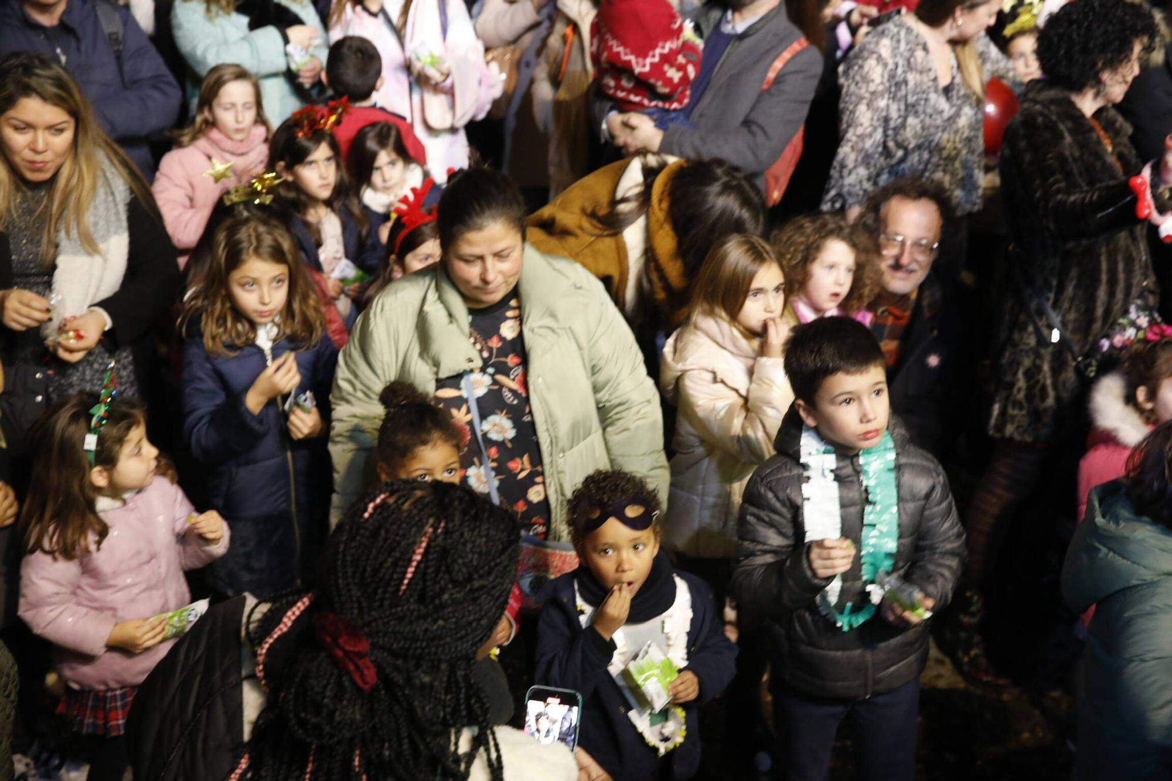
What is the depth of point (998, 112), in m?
5.430
